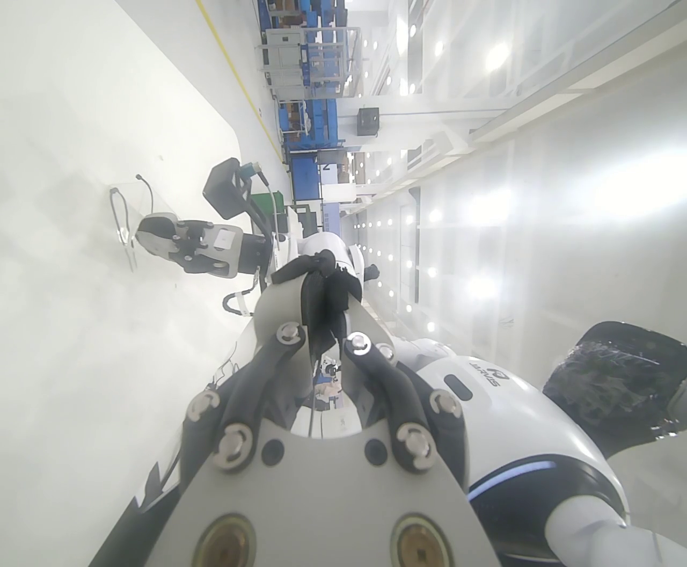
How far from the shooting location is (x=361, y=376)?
0.289 ft

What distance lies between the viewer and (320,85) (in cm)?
457.1

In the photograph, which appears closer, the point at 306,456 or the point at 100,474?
the point at 306,456

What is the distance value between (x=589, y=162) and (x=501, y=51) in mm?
2528

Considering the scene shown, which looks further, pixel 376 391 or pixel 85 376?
pixel 85 376

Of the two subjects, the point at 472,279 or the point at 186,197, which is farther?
the point at 472,279

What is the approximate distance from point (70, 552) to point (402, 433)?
1.192 ft

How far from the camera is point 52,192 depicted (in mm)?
225

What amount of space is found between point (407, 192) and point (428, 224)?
119.2cm

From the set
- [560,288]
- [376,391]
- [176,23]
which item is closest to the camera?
[376,391]

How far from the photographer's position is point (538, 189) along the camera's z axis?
120.87 inches

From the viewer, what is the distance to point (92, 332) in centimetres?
25.4

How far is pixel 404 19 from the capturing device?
4.864 m

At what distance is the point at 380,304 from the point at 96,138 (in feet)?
25.013

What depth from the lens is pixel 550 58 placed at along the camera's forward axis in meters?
3.010

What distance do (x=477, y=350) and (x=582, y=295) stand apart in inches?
84.73

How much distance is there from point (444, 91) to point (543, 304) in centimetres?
421.6

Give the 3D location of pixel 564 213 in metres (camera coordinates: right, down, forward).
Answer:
(2.657, -0.774, 2.720)

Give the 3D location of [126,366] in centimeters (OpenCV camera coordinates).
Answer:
(-24.7, 10.2, 29.0)

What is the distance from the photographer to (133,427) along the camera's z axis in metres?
0.293

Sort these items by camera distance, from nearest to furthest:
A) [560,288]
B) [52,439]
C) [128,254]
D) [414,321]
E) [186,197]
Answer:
[52,439]
[128,254]
[186,197]
[560,288]
[414,321]

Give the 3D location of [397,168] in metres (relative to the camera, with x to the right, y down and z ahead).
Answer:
(1.680, -2.814, 5.948)

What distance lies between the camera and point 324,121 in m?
4.825
